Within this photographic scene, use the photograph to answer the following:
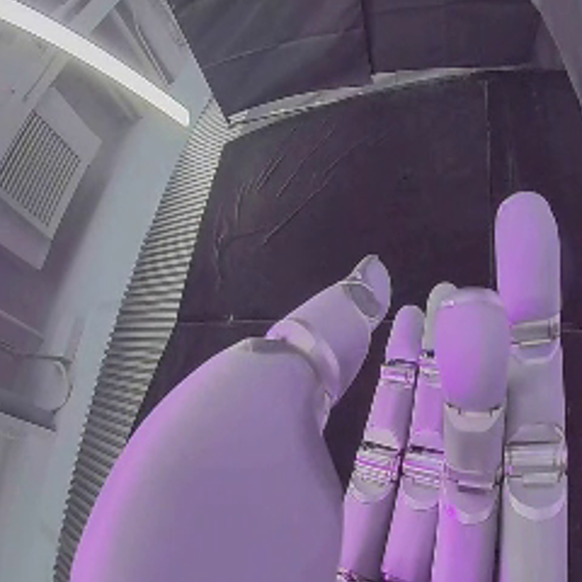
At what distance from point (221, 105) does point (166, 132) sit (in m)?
0.726

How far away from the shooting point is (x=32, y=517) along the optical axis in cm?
118.3

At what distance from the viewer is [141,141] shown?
2083mm

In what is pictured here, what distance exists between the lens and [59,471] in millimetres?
1205

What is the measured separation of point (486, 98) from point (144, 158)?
1841mm

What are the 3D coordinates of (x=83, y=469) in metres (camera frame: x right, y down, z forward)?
(-0.878, 0.538, 1.126)

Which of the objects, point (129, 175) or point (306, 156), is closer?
point (306, 156)

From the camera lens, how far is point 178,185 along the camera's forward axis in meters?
1.619

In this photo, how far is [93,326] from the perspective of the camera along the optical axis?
4.907 feet

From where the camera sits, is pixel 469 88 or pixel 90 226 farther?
pixel 90 226

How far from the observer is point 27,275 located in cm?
166.9

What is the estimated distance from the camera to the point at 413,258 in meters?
0.812

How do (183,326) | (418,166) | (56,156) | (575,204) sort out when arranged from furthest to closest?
(56,156), (183,326), (418,166), (575,204)

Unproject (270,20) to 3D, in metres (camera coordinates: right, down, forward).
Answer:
(-0.087, -0.814, 1.123)

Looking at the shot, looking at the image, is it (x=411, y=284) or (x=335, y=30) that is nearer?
(x=411, y=284)

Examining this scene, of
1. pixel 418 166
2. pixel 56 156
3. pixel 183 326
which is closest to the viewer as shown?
pixel 418 166

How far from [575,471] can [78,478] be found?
1.650 metres

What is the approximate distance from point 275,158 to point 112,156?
4.876 feet

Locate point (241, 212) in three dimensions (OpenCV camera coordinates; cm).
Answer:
(-18.6, -24.1, 124.5)

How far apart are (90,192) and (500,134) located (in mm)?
2196

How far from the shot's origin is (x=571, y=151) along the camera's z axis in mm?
722

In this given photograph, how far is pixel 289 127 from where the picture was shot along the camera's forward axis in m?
1.344

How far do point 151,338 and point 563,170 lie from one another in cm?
142.7
